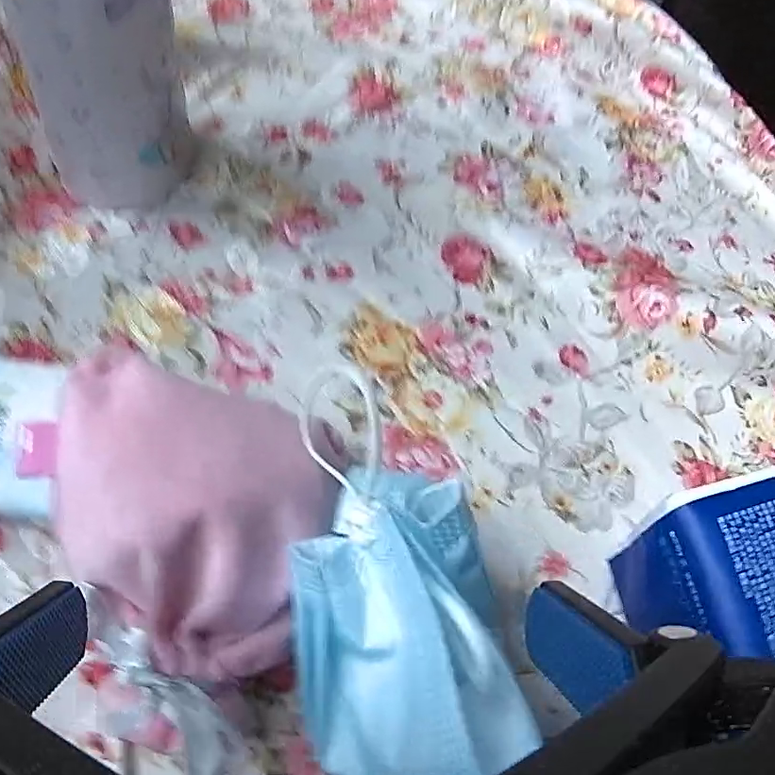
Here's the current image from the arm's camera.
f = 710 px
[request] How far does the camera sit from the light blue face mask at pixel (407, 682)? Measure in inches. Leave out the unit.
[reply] 5.8
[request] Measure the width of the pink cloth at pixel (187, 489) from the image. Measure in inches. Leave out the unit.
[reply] 2.5
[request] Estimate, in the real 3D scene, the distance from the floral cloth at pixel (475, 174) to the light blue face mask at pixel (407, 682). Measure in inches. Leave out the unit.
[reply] 9.2
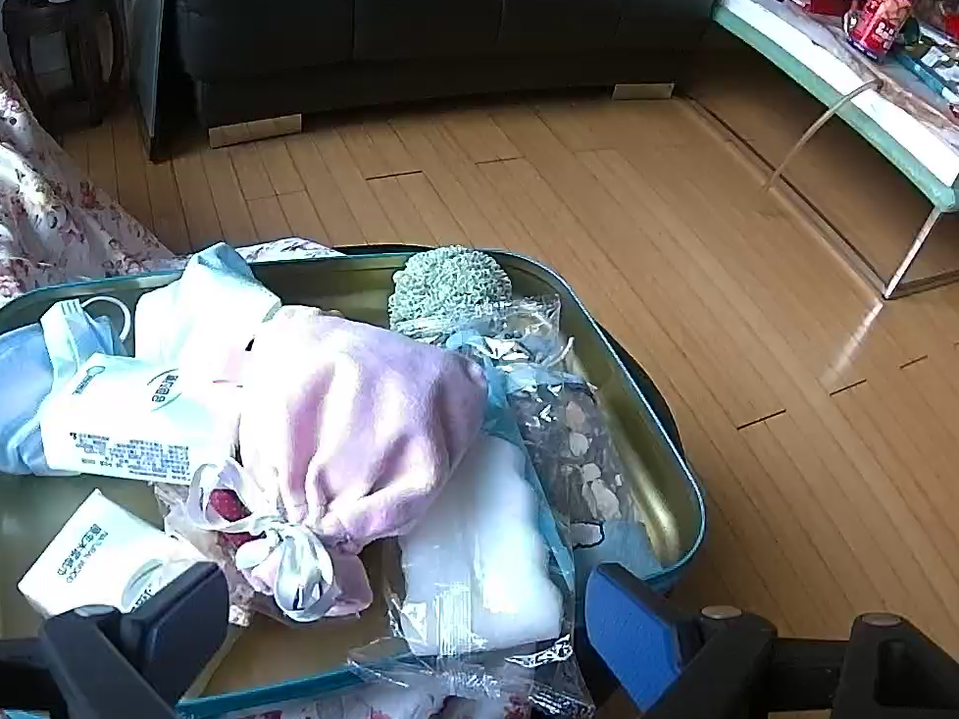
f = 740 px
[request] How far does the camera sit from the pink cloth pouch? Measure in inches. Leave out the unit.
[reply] 8.9
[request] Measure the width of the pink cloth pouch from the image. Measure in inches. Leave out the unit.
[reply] 2.6
